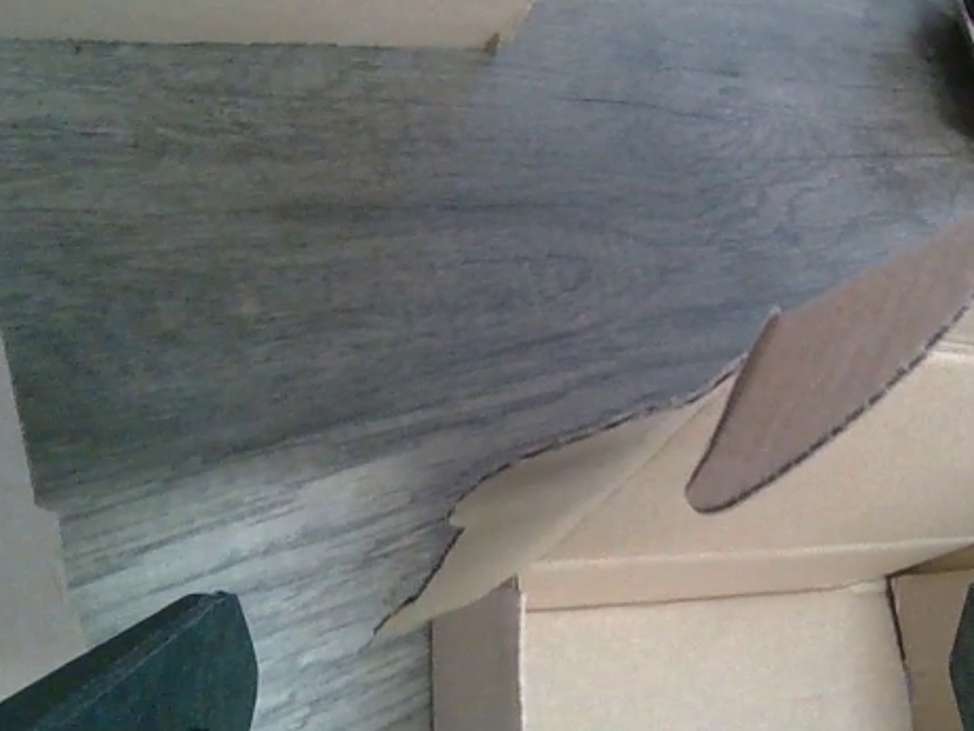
After a vertical flip (top swapped with bottom), which half of the image would the part of the paper box at (677, 649) be in, right or left? right
If you kept only the pixel columns with index above width / 2, would the part of the paper box at (677, 649) still be visible? yes
